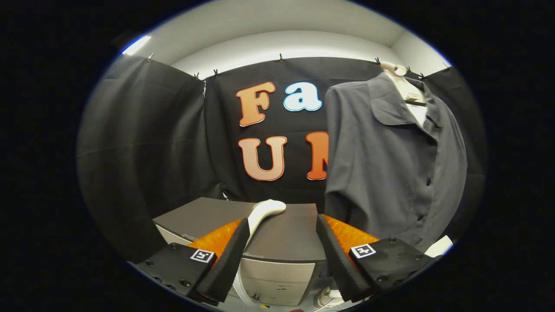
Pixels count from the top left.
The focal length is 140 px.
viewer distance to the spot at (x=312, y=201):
944 mm
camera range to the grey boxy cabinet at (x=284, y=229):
343 mm
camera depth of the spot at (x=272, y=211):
419 mm
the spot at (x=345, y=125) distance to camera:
229 mm
